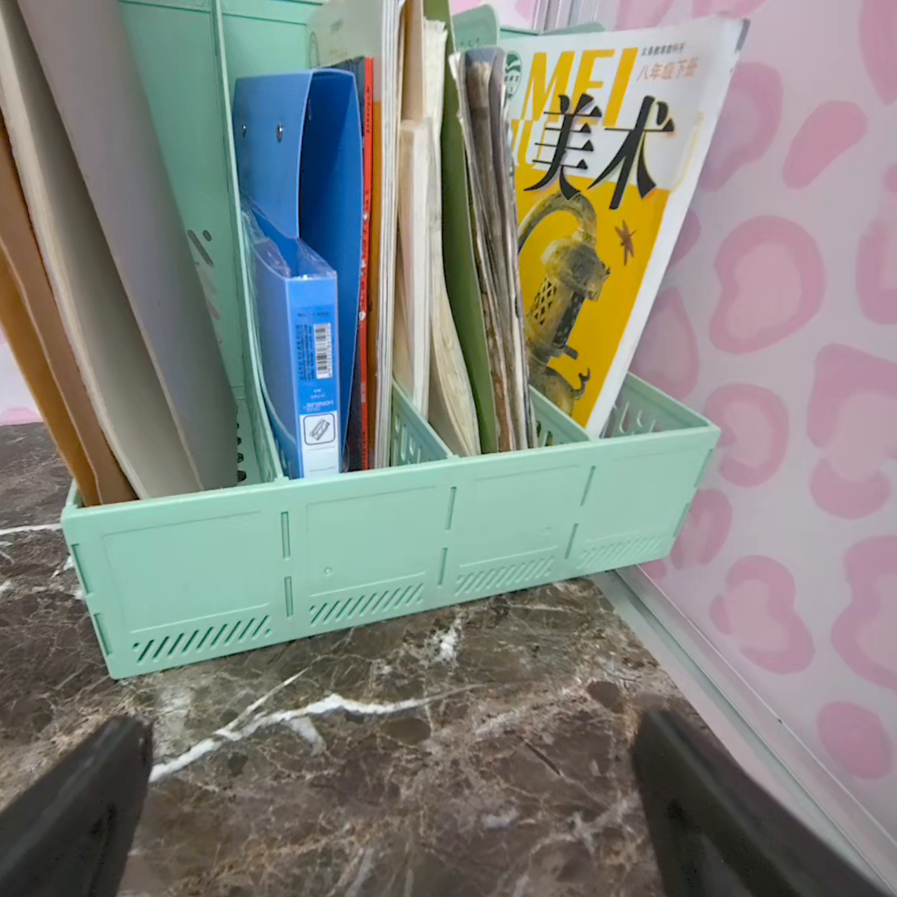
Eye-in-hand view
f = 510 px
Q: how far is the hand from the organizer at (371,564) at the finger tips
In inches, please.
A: 6.0
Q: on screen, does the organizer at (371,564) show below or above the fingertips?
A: above
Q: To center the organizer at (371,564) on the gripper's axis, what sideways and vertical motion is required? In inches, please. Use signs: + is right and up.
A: -0.3, -2.7
